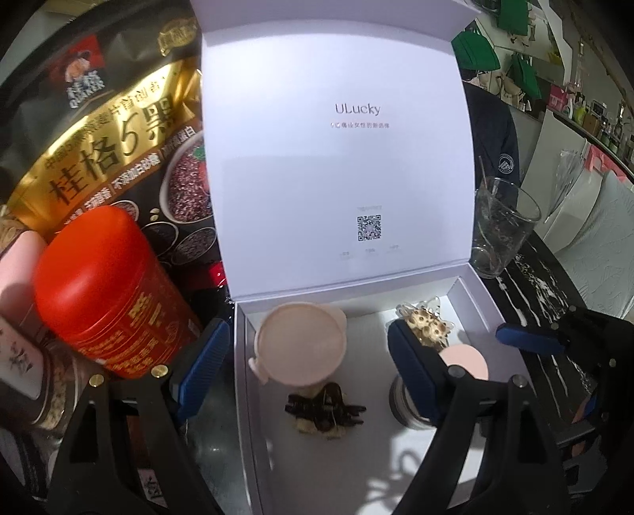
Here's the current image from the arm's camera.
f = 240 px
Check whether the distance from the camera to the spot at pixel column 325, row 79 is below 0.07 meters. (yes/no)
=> No
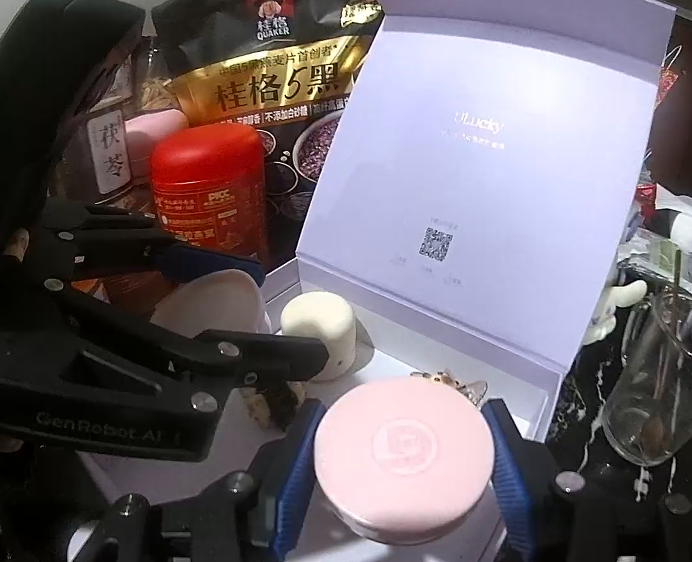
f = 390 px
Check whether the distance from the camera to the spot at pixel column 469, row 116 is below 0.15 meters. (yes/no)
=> No
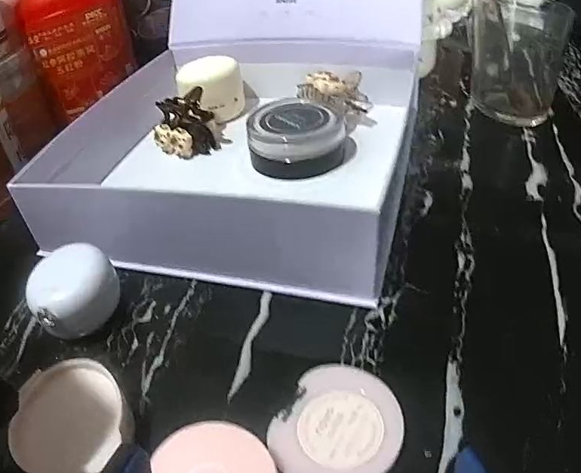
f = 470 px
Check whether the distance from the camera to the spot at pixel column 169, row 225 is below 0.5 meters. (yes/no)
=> Yes
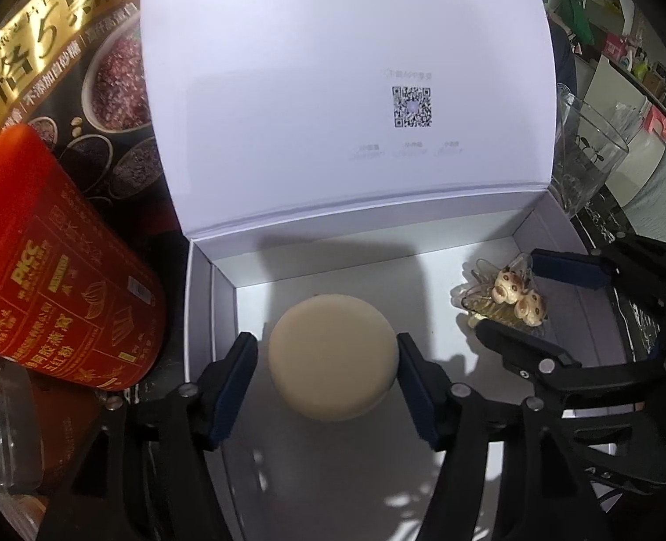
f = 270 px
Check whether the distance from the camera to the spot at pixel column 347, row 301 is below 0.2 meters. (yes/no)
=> Yes
